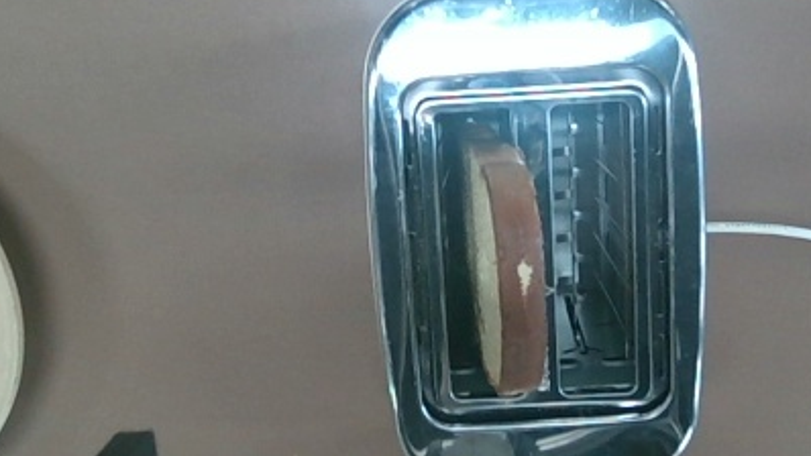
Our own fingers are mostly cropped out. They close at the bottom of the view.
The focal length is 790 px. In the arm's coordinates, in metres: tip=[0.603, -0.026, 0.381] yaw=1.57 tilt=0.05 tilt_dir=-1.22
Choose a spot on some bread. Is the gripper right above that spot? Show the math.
Bread: pixel (506, 267)
Spot straight below the gripper: (446, 236)
Offset right in the image ~ 0.027 m
Offset up in the image ~ 0.000 m
Image right, in the arm's axes = (cos(yaw), sin(yaw)) = (cos(1.57), sin(1.57)) = (0.001, 1.000)
Image up, in the arm's axes = (-sin(yaw), cos(yaw)) = (-1.000, 0.001)
Move = offset right * image right + offset up * image up = 0.027 * (0.001, 1.000) + 0.000 * (-1.000, 0.001) = (0.000, 0.027) m
Target = tip + move = (0.603, -0.026) + (0.000, 0.027) = (0.603, 0.001) m
Distance to move = sqrt(0.000**2 + 0.027**2) = 0.027 m
Lined up (within 0.02 m)? 0.027 >= 0.02, so no
